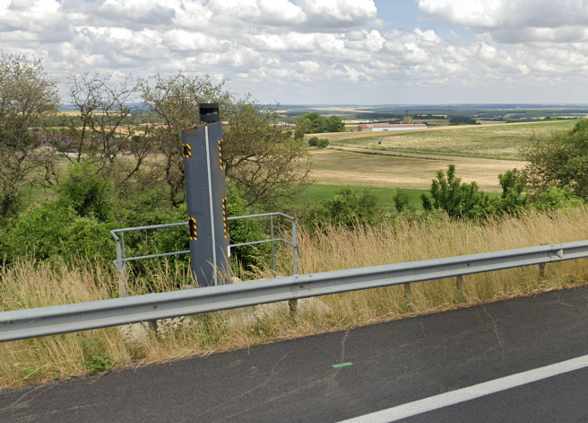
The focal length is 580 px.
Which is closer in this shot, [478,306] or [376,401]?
[376,401]

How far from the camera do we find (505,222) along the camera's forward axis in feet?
30.7

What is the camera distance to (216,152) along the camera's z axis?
262 inches

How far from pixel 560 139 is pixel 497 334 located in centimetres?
2680

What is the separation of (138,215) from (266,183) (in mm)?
6400

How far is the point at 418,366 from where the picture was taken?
14.9ft

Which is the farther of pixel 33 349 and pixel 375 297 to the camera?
pixel 375 297

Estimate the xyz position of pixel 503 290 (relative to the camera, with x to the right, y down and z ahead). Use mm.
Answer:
(2373, 895, 6557)

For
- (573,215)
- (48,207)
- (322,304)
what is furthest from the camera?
(48,207)

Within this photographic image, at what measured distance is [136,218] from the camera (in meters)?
16.9

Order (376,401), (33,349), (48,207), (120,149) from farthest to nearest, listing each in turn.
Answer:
(120,149)
(48,207)
(33,349)
(376,401)

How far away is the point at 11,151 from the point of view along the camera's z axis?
19032 mm

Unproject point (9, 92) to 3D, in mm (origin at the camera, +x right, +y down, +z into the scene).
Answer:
(-9300, -3866, 18682)

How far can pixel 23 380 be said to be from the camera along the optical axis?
14.1 feet

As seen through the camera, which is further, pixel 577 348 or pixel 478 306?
pixel 478 306

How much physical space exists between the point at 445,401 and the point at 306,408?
0.97 meters

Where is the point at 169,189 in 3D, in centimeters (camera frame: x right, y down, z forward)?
(-460, -80, 2124)

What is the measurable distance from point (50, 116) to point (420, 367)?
59.9ft

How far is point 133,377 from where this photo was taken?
438cm

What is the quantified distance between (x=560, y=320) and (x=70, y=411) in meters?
4.49

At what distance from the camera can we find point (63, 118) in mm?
20087

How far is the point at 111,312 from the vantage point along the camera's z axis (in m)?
4.61

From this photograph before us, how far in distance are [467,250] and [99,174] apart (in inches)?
463
